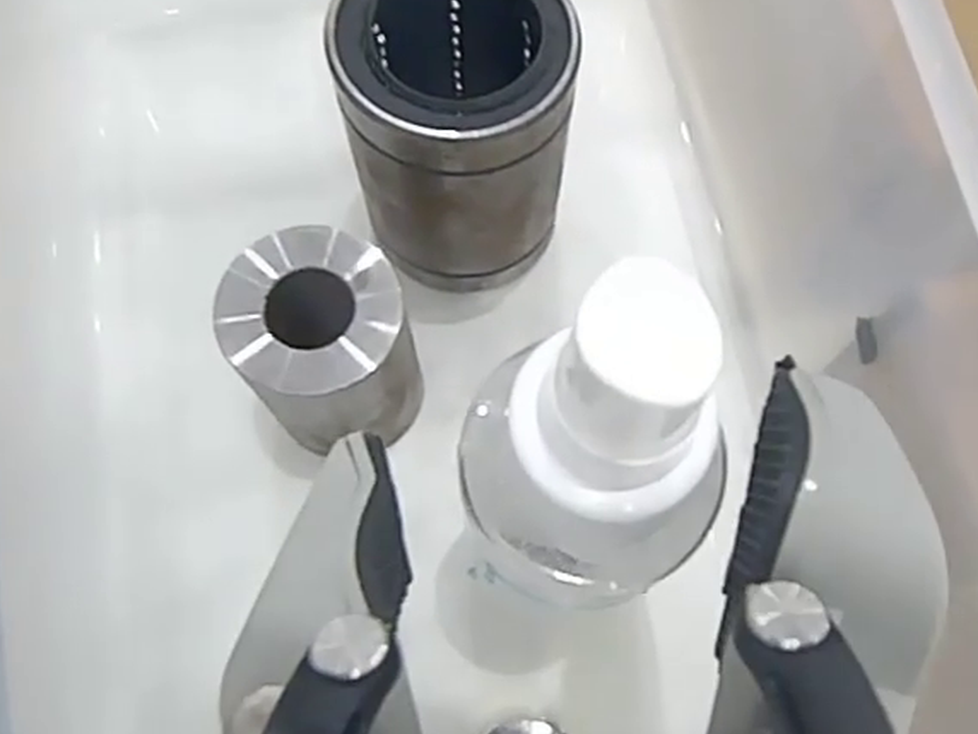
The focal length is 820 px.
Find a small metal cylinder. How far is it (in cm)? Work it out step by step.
Pixel: (452, 40)
Endpoints: (349, 138), (573, 82)
Apparent span = √((573 - 349)² + (138 - 82)²) = 231 px
Real span ≈ 4.7 cm
Depth = focal length · real span / apparent span = 820 · 4.7 / 231 = 16.7 cm
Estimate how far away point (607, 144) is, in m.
0.241
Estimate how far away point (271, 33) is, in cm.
23.8
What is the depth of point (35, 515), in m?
0.191
